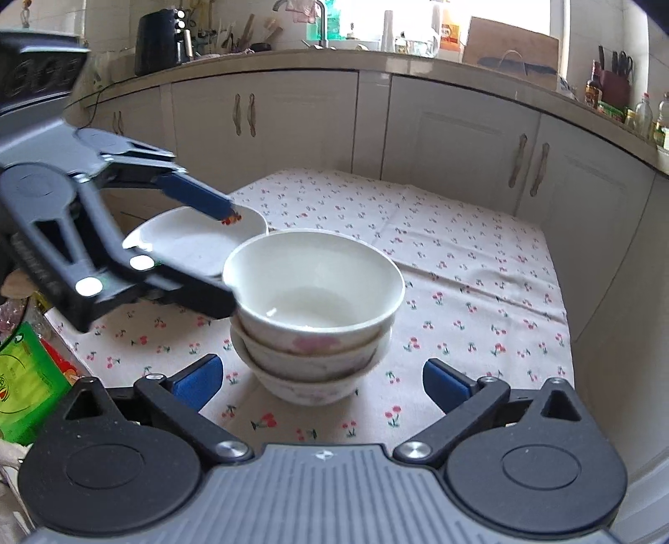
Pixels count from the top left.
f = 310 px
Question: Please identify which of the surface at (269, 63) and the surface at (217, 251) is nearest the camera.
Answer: the surface at (217, 251)

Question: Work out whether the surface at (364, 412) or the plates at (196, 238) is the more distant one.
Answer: the plates at (196, 238)

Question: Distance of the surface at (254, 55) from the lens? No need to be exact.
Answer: 703 mm

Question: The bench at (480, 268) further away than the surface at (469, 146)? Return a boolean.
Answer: false

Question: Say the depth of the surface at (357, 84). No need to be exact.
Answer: 692 mm

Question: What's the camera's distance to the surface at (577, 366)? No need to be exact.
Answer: 712 mm

